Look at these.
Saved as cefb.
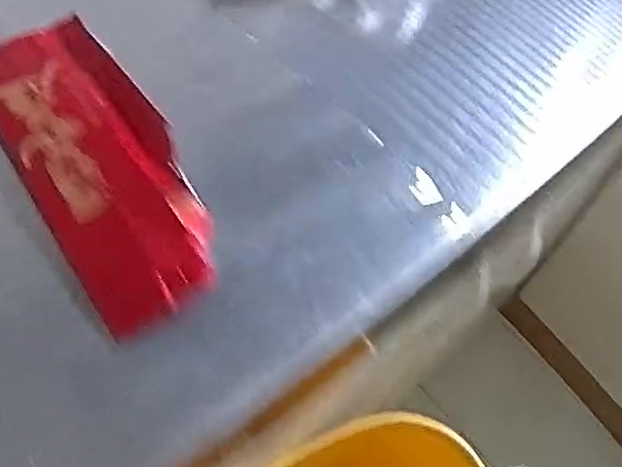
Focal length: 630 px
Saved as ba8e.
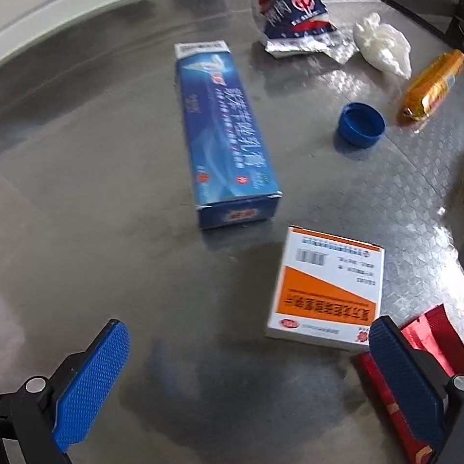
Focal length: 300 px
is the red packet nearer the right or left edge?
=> right
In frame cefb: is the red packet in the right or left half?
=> left
